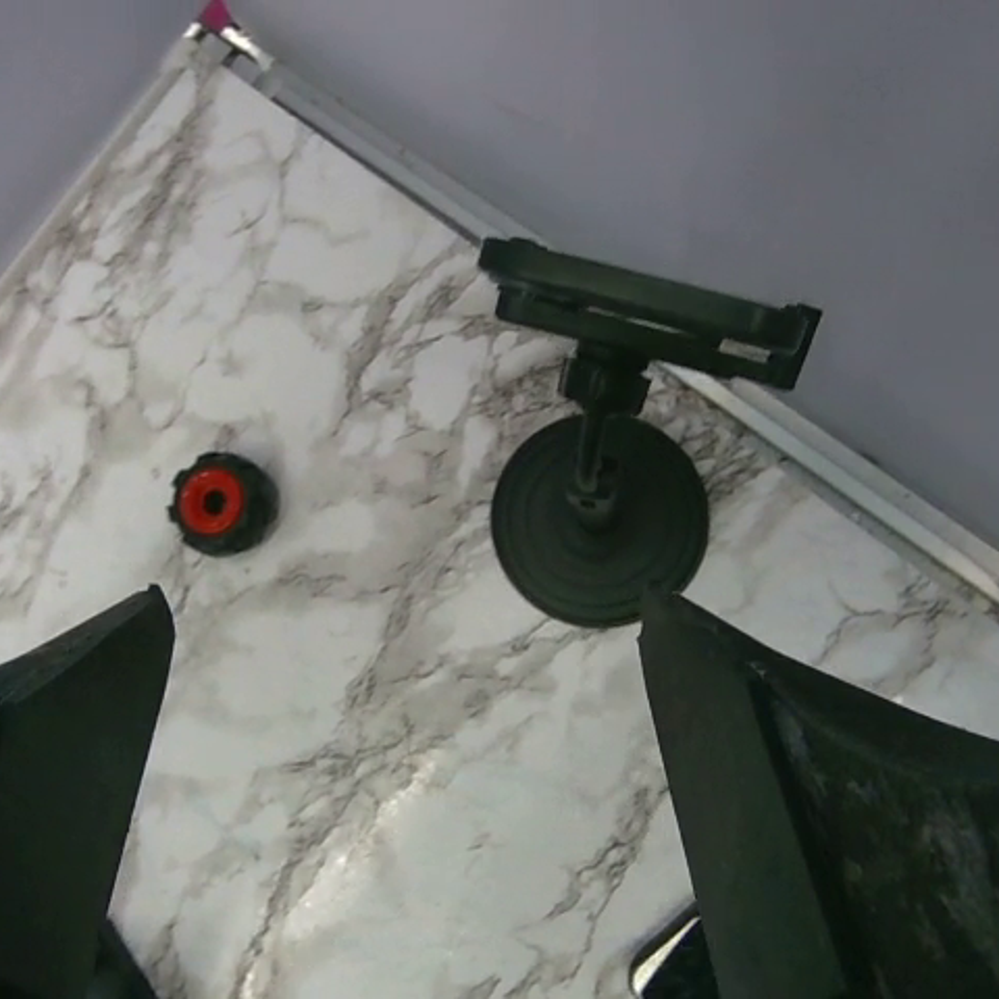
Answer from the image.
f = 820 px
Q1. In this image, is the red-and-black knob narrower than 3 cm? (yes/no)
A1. no

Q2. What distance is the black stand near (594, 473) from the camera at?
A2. 27.8 cm

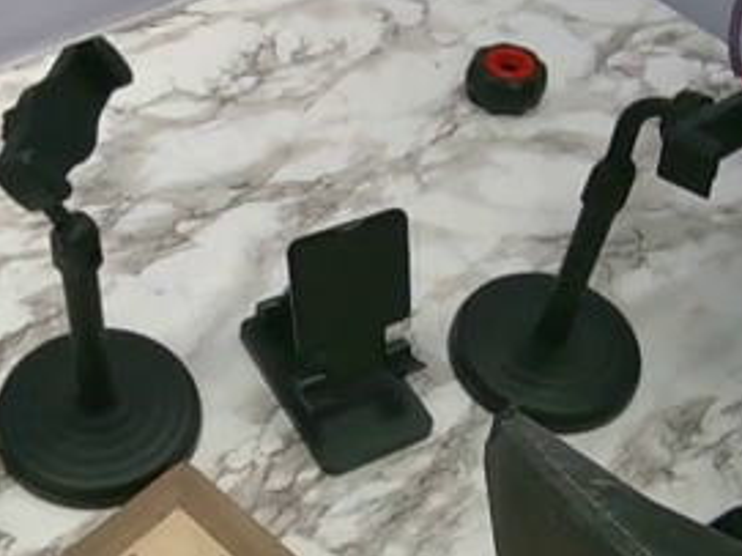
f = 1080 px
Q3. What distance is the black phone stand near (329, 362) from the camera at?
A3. 56.7 cm

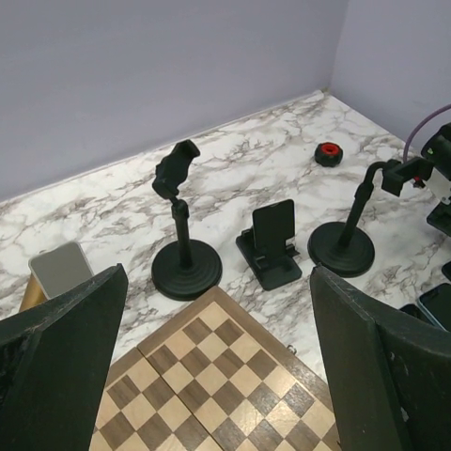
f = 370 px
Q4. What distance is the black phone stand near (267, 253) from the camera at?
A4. 56.7 cm

